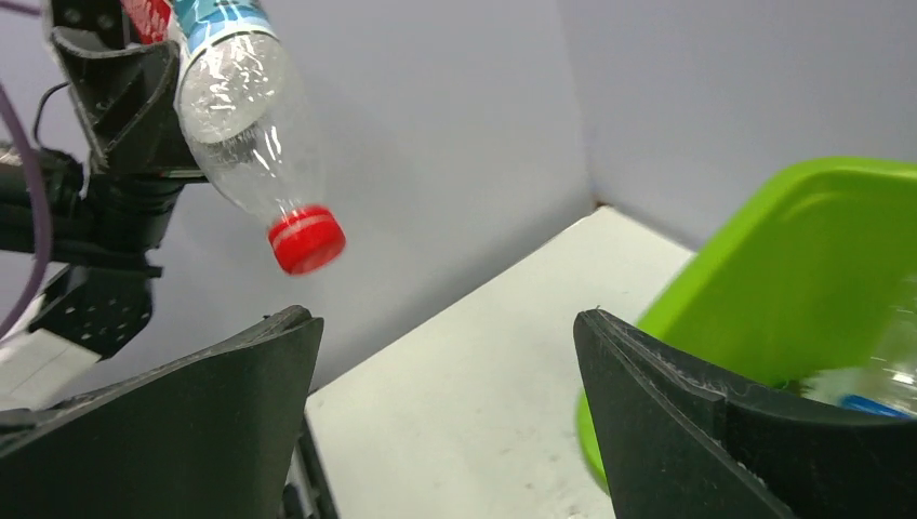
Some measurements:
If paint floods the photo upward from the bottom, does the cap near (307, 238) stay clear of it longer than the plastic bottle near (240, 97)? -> no
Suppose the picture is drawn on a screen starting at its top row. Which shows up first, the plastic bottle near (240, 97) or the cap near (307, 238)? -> the plastic bottle
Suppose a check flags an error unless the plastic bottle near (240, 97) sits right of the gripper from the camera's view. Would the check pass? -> no
